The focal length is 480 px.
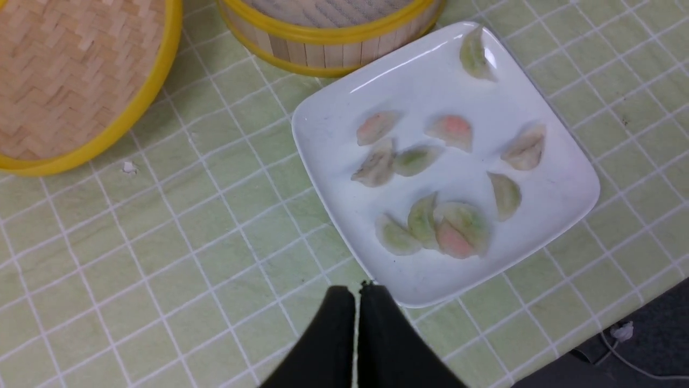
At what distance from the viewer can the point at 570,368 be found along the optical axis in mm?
814

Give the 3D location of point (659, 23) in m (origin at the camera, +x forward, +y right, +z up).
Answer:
(0.527, 0.338, 0.191)

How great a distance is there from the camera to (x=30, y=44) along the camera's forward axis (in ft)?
1.667

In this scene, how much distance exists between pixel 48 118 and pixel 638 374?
125.5cm

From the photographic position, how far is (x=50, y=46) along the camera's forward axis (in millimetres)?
503

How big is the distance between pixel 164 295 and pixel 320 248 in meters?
0.146

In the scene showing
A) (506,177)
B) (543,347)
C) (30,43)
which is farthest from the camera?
(30,43)

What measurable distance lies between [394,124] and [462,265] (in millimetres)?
154

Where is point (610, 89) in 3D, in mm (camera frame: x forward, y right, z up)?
(505, 272, 114)

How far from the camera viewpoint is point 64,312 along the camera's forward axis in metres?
0.438

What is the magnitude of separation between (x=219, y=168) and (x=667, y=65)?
1.567ft

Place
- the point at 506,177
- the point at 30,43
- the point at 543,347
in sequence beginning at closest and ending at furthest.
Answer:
the point at 543,347
the point at 506,177
the point at 30,43

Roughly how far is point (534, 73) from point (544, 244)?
18.8 centimetres

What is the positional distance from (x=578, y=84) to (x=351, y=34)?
0.808 feet

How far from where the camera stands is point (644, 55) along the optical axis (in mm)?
516

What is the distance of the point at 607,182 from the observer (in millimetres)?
478

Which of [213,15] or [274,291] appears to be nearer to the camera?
[274,291]

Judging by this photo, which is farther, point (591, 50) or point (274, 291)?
point (591, 50)

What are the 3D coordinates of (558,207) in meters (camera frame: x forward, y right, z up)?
(0.461, 0.200, -0.007)

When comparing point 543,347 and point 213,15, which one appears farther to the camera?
point 213,15

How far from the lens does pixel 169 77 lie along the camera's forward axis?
0.508m

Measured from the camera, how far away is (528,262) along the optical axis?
454 mm

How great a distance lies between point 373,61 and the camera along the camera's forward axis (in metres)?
0.496
